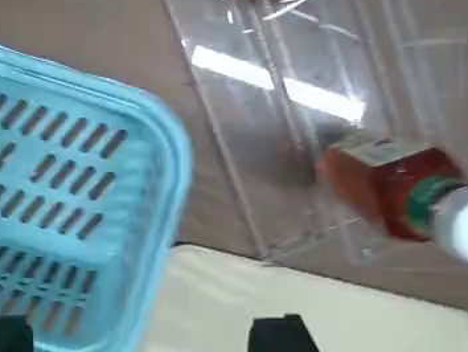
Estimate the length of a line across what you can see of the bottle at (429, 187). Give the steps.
True size ≈ 6.4 cm
Endpoints: (397, 237), (449, 157)
Apparent size = √((449 − 397)² + (237 − 157)²) = 95 px
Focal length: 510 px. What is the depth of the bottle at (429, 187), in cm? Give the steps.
Depth = focal length × true size / apparent size = 510 × 6.4 / 95 = 34.4 cm
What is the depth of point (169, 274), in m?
0.564
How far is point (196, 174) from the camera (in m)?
0.548
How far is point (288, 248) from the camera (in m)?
0.560
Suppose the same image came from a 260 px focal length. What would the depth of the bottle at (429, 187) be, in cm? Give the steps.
Depth = focal length × true size / apparent size = 260 × 6.4 / 95 = 17.5 cm
